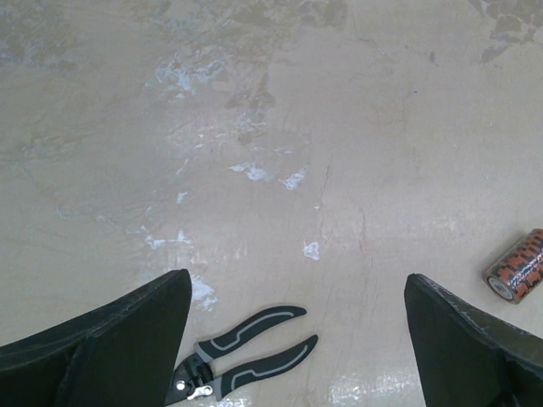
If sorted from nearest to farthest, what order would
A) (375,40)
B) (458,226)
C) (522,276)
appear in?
1. (522,276)
2. (458,226)
3. (375,40)

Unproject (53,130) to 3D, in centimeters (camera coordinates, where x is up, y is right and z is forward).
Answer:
(6.9, -20.5, 40.7)

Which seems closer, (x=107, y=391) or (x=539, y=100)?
(x=107, y=391)

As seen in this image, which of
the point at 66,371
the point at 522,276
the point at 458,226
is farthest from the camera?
the point at 458,226

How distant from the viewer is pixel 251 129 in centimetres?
40.0

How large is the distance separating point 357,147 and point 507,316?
8.79 inches

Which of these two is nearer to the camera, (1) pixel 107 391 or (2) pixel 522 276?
(1) pixel 107 391

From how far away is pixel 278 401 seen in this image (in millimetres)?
369

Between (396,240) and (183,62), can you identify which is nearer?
(396,240)

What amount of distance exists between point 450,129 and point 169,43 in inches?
11.57

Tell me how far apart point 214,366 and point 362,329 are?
5.53 inches

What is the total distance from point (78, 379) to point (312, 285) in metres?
0.312

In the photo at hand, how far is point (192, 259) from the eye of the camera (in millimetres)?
387

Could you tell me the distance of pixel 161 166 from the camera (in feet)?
1.308

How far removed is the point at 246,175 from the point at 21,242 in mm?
214

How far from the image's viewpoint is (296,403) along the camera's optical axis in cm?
36.8

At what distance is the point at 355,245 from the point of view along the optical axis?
1.257ft

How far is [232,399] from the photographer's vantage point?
0.371 metres

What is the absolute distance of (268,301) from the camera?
380 millimetres

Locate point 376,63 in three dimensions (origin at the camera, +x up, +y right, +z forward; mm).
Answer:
(143, 107, 404)

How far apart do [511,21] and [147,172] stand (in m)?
0.407

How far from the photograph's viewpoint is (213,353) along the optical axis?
14.45 inches

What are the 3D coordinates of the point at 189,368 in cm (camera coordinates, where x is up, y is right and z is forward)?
(-14.7, -7.3, 36.6)
